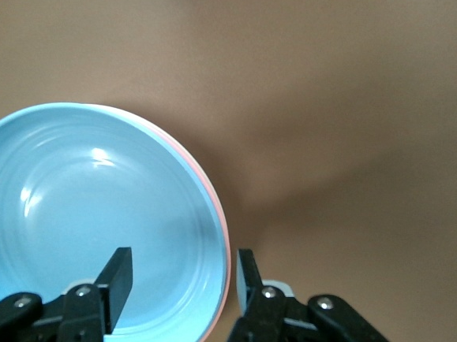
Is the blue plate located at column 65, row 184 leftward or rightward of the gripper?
Left, no doubt.

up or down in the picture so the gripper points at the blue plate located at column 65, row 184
Go up.

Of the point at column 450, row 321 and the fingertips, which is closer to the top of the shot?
The fingertips are nearer the top of the shot than the point at column 450, row 321.

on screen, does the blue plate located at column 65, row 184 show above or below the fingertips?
The blue plate located at column 65, row 184 appears above the fingertips in the image.

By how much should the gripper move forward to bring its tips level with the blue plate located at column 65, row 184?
7.1 centimetres forward.

